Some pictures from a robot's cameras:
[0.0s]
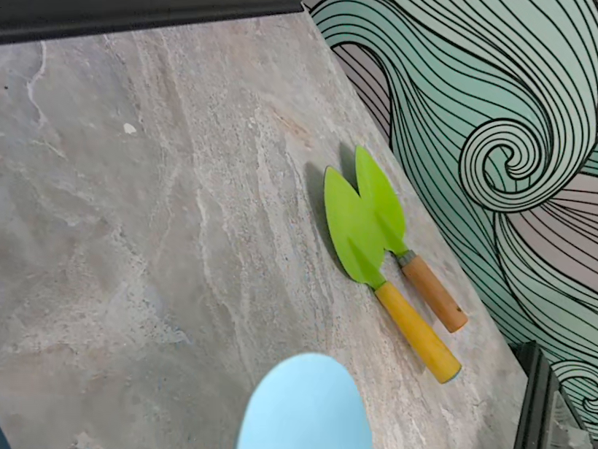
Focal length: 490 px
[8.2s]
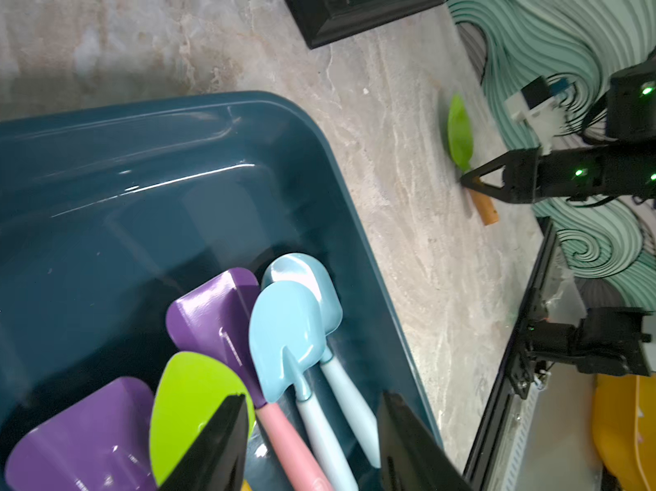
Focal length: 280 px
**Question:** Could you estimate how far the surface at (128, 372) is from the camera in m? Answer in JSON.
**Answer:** {"estimate_m": 0.171}

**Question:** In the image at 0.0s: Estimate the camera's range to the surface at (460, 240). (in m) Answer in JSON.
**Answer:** {"estimate_m": 0.655}

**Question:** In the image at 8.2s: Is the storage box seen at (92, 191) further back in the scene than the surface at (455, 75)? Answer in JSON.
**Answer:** {"estimate": false}

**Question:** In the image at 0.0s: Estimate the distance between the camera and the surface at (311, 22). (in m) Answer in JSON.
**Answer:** {"estimate_m": 0.558}

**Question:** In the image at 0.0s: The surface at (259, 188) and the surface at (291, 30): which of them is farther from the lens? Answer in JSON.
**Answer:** {"estimate": "surface at (291, 30)"}

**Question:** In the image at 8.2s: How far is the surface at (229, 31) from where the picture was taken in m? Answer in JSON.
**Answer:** {"estimate_m": 0.243}

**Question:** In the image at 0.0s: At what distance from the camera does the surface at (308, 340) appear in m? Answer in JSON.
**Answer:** {"estimate_m": 0.353}

